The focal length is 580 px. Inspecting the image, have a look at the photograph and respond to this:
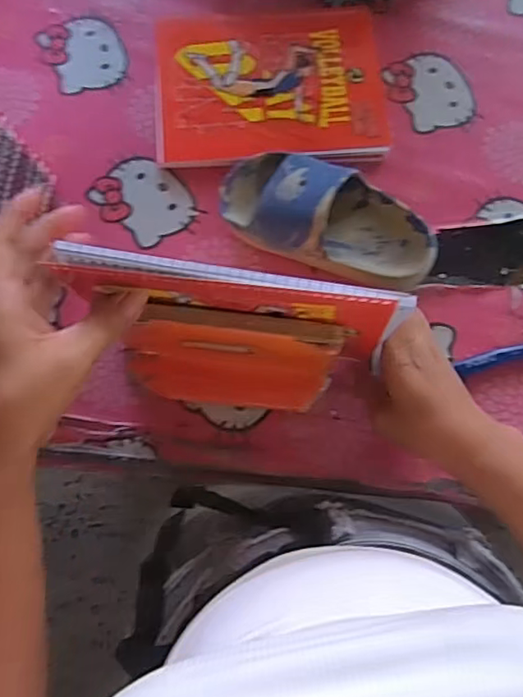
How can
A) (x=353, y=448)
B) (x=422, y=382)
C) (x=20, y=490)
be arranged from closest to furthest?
(x=20, y=490)
(x=422, y=382)
(x=353, y=448)

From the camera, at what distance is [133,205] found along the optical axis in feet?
1.62

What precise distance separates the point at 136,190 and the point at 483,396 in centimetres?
33.6

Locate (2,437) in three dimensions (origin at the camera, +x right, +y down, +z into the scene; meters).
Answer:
(-0.129, 0.044, 0.295)

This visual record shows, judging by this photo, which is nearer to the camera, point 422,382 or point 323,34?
point 422,382

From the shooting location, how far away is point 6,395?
293 millimetres

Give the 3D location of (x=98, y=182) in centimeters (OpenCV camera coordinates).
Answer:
(-14.1, -14.4, 49.9)

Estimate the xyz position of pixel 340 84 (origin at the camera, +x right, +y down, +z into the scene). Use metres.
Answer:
(0.070, -0.235, 0.501)

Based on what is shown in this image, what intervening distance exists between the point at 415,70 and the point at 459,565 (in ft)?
1.39

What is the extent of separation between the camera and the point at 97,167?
503mm

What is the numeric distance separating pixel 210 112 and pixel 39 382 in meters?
0.31

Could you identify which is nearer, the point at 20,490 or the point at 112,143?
the point at 20,490

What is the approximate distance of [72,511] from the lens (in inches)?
51.11

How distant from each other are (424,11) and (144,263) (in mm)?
411

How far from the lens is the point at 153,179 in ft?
1.64

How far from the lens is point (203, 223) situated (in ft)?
1.61

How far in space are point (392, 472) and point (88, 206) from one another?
331mm

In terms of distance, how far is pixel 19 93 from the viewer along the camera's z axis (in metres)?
0.52

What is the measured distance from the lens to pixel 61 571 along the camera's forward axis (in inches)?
50.39

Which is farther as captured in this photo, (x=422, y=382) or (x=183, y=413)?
(x=183, y=413)

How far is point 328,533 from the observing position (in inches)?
14.58

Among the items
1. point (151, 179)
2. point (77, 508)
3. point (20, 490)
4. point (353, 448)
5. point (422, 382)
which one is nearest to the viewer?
point (20, 490)

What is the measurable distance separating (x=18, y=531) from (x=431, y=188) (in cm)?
40.6
